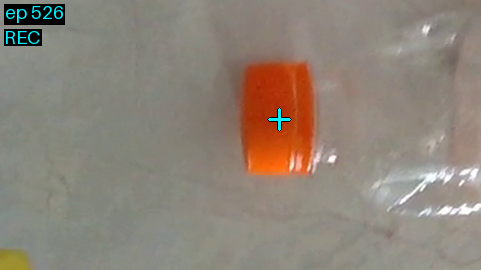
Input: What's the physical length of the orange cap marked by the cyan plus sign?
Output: 1.2 inches
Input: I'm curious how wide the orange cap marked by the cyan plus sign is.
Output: 0.8 inches
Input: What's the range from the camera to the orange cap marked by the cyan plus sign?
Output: 6.0 inches
